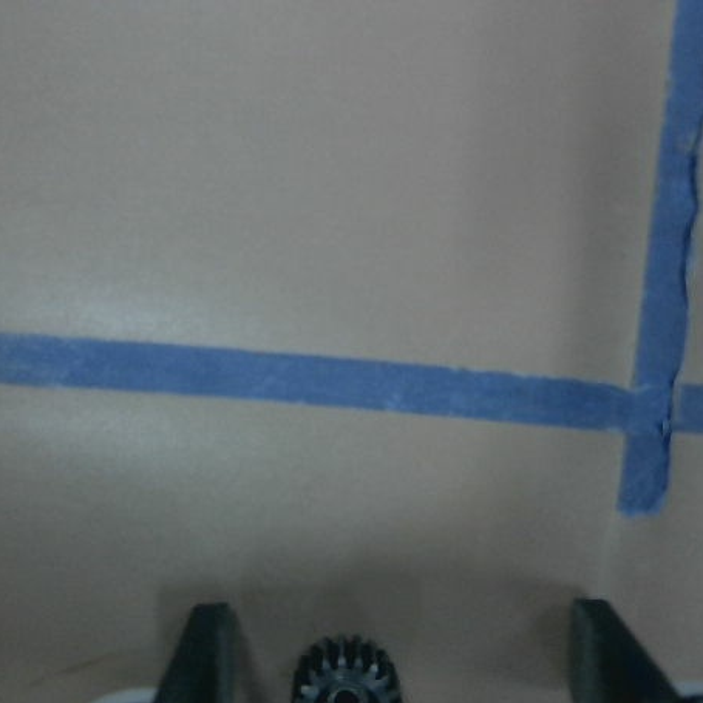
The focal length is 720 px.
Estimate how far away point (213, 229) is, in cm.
14.1
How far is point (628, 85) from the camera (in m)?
0.139
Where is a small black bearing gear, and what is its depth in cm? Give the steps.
Location: (346, 688)
Endpoints: (294, 689), (399, 689)
Apparent span = 399 - 294 = 105 px
Real span ~ 2.1 cm
Distance from the camera = focal length * real span / apparent span = 720 * 2.1 / 105 = 14.4 cm
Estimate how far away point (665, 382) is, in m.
0.144
